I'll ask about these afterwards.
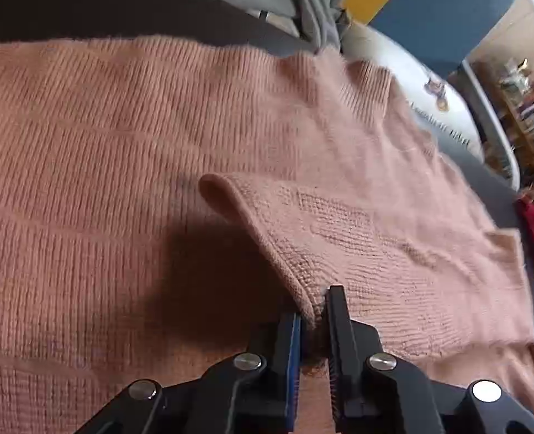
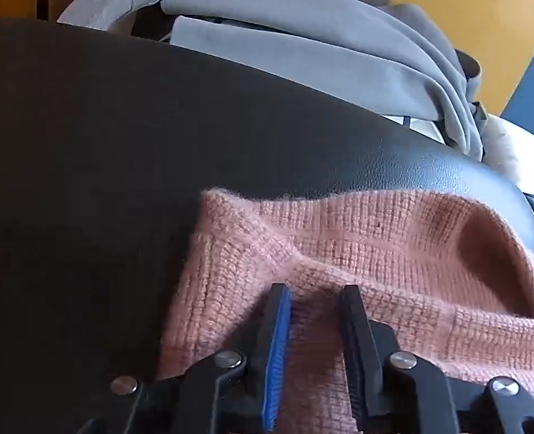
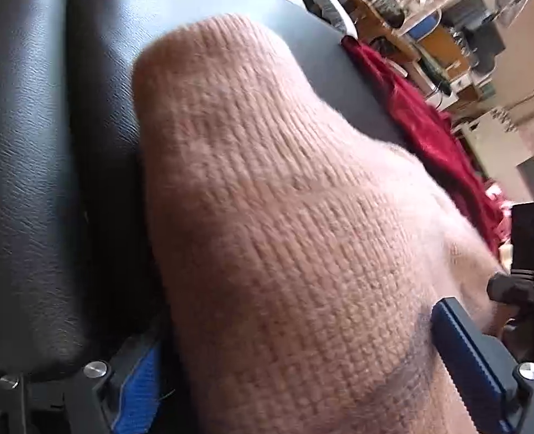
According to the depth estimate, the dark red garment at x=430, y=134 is 51.4 centimetres from the camera.
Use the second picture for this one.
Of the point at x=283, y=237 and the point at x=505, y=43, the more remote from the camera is the point at x=505, y=43.
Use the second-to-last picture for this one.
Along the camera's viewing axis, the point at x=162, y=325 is 12.0 centimetres out.
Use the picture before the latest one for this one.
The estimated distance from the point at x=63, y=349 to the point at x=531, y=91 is 93.9 centimetres.
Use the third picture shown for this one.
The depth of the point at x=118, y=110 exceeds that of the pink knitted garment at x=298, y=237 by 6.6 centimetres.
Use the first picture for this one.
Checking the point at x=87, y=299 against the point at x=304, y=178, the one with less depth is the point at x=87, y=299.
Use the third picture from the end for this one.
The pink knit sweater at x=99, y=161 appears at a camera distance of 13.9 centimetres.
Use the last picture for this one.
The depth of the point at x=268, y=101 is 11.1 centimetres.
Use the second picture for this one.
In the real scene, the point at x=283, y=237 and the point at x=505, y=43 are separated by 78.0 centimetres, point to point.
